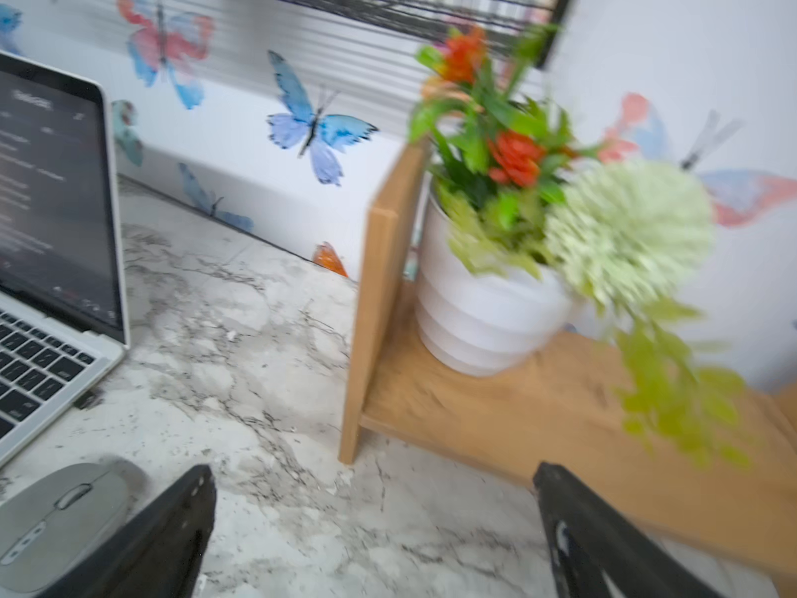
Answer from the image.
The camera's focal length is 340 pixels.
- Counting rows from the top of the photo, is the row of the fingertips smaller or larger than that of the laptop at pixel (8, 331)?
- Larger
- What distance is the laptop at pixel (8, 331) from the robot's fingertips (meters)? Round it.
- Approximately 0.39 meters
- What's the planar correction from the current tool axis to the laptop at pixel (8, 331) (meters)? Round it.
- Left: 0.33 meters and down: 0.07 meters
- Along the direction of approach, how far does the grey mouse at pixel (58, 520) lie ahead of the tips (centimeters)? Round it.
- Approximately 7 centimeters
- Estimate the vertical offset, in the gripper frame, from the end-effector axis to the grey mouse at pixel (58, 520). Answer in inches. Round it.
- Down: 5 inches
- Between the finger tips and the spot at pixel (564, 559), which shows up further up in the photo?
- The finger tips
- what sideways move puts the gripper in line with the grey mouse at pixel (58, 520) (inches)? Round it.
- Left: 8 inches
